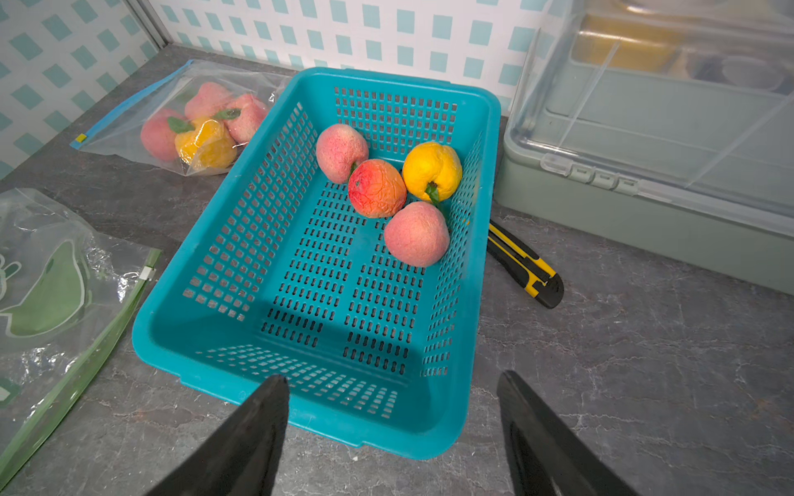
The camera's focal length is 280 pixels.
Operator here: in the gripper camera, should I jog up or down to aim at the yellow fruit at pixel column 205, row 145? Return JSON.

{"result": "up"}

Under 0.18 metres from my fingertips to the teal basket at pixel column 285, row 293? Return JSON.

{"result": false}

How far to the left or right of where the gripper is pointing is the yellow fruit at pixel column 205, row 145? (Unit: metres) Roughly is fine. Return JSON. Count right as positive.

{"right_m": -0.25}

How much farther forward along the approach axis is the yellow fruit at pixel column 205, row 145 than the fingertips? (Unit: metres) Roughly is fine. Return JSON.

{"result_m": 0.32}

